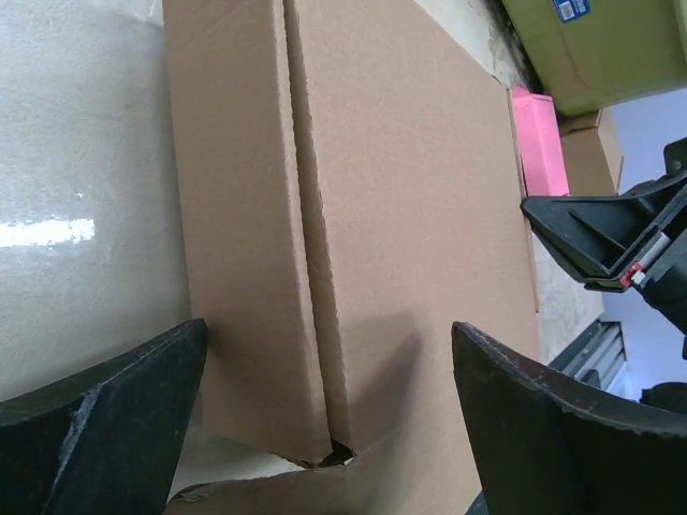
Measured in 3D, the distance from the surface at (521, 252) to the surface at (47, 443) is 29.9 centimetres.
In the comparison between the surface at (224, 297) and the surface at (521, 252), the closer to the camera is the surface at (224, 297).
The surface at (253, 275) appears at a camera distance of 13.5 centimetres.
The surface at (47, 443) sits 6.9 centimetres from the camera.
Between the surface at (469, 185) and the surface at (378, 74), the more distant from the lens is the surface at (469, 185).
